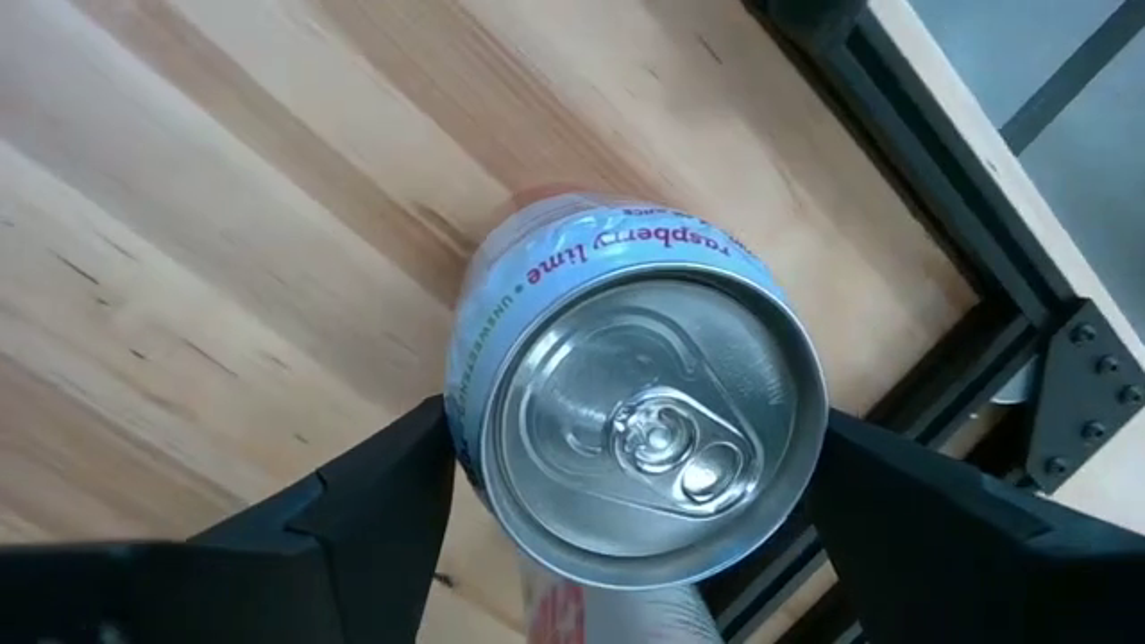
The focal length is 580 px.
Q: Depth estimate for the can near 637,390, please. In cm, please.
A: 9.0 centimeters
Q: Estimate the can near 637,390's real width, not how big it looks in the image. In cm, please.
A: 6.2 centimeters
